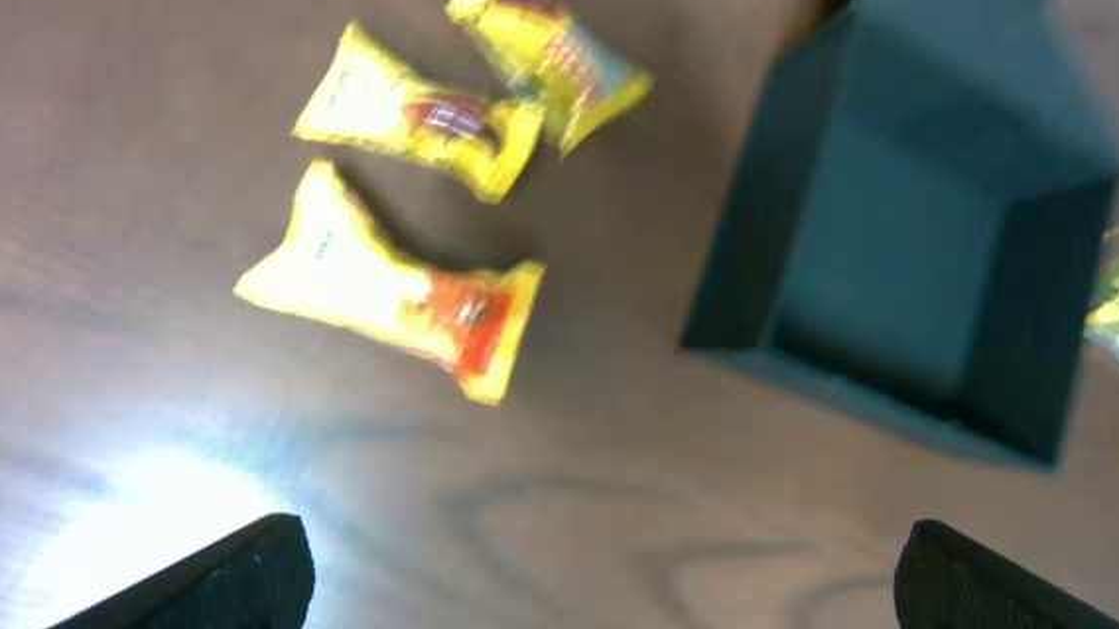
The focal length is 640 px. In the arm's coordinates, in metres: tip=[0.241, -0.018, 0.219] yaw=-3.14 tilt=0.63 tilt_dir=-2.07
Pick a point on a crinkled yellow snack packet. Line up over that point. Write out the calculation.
Crinkled yellow snack packet: at (552, 64)
Where the gripper would land: (438, 429)
Gap right in the picture ≈ 0.043 m
Gap up in the picture ≈ 0.174 m
Picture right, in the arm's axes = (cos(yaw), sin(yaw)) = (cos(-3.14), sin(-3.14)) = (-1.000, -0.002)
Picture up, in the arm's axes = (-sin(yaw), cos(yaw)) = (0.002, -1.000)
Move = gap right × picture right + gap up × picture up = 0.043 × (-1.000, -0.002) + 0.174 × (0.002, -1.000) = (-0.043, -0.174) m
New position = tip + move = (0.241, -0.018) + (-0.043, -0.174) = (0.198, -0.192) m
Length of the move = √((-0.043)² + (-0.174)²) = 0.179 m
Already lined up (within 0.02 m)? 0.179 ≥ 0.02, so no
